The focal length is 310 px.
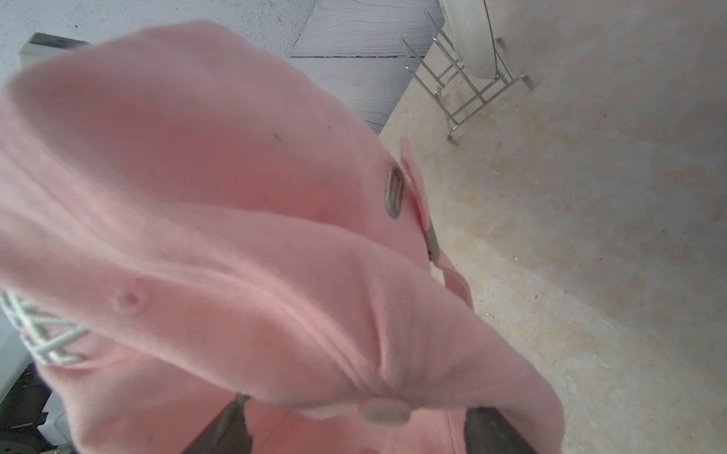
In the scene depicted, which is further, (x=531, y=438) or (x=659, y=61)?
(x=659, y=61)

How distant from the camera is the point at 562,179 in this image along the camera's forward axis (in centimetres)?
32.6

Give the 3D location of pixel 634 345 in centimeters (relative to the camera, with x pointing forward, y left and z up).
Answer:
(23.6, -20.2, -8.3)

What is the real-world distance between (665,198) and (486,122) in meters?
0.223

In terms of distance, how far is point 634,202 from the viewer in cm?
27.1

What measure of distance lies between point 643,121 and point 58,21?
745 millimetres

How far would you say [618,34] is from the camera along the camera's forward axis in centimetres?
34.0

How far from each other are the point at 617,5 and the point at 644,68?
101mm

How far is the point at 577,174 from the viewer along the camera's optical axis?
0.315 m

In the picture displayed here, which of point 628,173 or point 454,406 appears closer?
point 454,406

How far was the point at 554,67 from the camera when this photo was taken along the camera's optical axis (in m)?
0.385

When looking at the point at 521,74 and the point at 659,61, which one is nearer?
the point at 659,61

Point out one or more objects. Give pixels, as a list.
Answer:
- crown button [385,411]

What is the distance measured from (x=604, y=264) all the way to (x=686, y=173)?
8.9 centimetres

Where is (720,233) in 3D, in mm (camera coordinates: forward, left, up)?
(224, -253, -4)

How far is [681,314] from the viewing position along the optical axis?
224mm

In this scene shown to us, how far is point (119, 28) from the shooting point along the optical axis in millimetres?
479

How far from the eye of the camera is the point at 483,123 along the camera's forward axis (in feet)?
1.441
